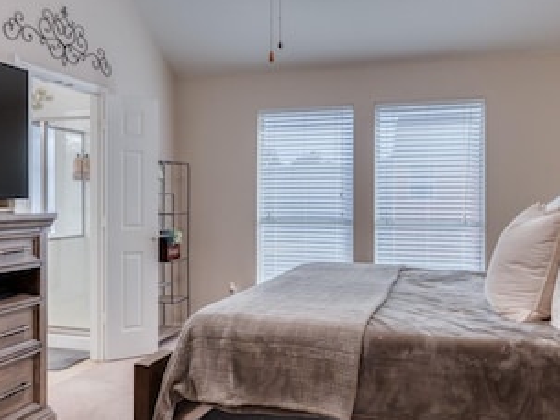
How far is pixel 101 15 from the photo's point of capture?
12.9 ft

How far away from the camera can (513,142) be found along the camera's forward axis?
4.30 meters

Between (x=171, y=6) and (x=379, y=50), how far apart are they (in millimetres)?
1808

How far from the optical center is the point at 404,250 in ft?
15.2

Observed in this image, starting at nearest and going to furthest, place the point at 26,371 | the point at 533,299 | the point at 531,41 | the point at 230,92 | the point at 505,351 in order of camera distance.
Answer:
the point at 505,351
the point at 533,299
the point at 26,371
the point at 531,41
the point at 230,92

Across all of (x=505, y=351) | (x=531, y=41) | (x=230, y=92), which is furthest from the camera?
(x=230, y=92)

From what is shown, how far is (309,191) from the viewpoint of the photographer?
4.90 metres

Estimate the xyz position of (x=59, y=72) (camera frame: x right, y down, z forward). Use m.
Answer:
(-1.49, -0.93, 3.51)

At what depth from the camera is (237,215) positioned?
5.05 meters

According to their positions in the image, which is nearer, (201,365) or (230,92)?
(201,365)

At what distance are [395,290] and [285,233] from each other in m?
2.46

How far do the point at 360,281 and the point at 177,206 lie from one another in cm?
280

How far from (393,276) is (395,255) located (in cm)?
171

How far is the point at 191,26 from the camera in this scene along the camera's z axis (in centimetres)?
453

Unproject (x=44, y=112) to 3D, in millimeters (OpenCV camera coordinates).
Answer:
(-2047, -852, 4522)

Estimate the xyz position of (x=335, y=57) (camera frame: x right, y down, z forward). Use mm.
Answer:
(493, -1364, 4617)

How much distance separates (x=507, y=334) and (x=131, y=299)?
9.99ft

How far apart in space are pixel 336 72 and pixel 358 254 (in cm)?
167

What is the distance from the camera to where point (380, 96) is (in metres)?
4.63

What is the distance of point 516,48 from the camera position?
422cm

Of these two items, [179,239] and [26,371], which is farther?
[179,239]

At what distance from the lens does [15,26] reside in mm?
3135

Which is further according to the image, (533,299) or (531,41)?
(531,41)
